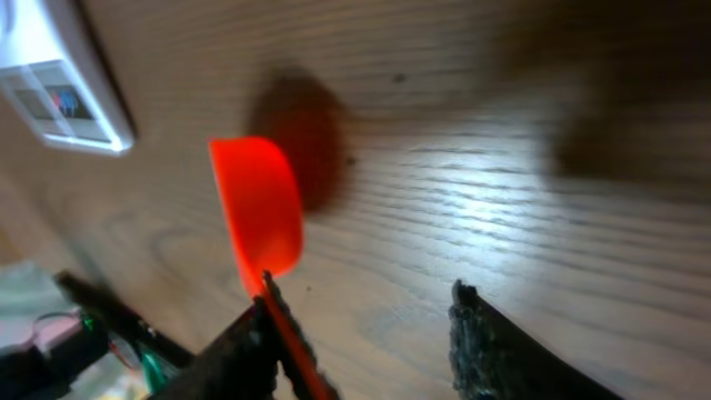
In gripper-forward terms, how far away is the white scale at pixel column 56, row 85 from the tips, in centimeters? 16.8 centimeters
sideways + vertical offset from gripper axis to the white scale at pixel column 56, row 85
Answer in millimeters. 194 millimeters left, then 42 millimeters up
